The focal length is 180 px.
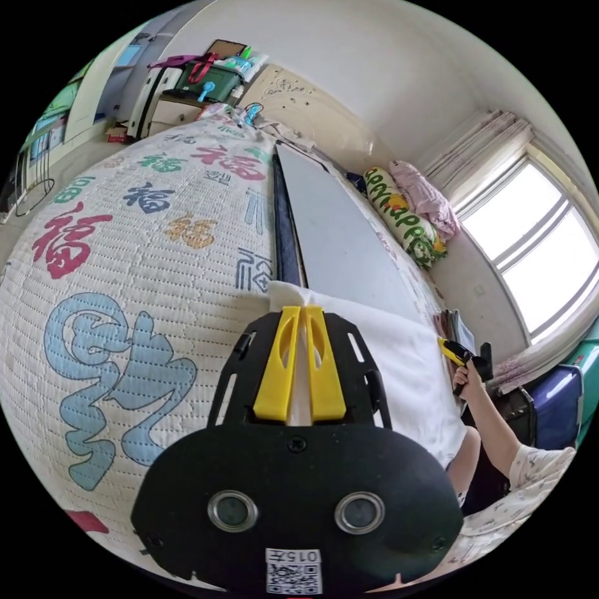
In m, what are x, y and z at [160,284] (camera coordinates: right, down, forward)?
(-0.178, -0.021, 0.191)

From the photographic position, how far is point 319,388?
68 millimetres

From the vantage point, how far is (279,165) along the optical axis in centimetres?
67.5

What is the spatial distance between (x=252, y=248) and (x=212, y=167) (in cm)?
34.6

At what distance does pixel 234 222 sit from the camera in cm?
31.7

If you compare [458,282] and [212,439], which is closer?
[212,439]

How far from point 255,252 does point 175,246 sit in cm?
13.5

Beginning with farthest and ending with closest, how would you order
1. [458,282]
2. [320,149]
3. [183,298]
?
[320,149] > [458,282] > [183,298]

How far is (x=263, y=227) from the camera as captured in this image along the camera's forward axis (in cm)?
36.5

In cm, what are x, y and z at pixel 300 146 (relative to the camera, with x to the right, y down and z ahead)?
(0.9, -151.2, 141.1)

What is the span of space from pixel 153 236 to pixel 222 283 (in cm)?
13.7

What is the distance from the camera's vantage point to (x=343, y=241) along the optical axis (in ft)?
1.737

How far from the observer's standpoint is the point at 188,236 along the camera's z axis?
24.6 centimetres

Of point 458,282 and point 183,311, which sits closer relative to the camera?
point 183,311

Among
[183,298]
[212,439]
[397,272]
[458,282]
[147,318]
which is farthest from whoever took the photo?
[458,282]

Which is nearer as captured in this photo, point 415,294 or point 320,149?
point 415,294

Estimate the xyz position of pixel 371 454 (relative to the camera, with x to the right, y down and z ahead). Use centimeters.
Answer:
(2.2, 4.8, 4.0)

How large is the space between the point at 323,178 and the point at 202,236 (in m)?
1.027

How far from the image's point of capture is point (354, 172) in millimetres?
2025

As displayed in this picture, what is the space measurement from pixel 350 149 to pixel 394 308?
2389mm

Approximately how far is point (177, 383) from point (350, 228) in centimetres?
69.7

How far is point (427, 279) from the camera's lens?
1559mm

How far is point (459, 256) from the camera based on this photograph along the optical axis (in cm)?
146.6
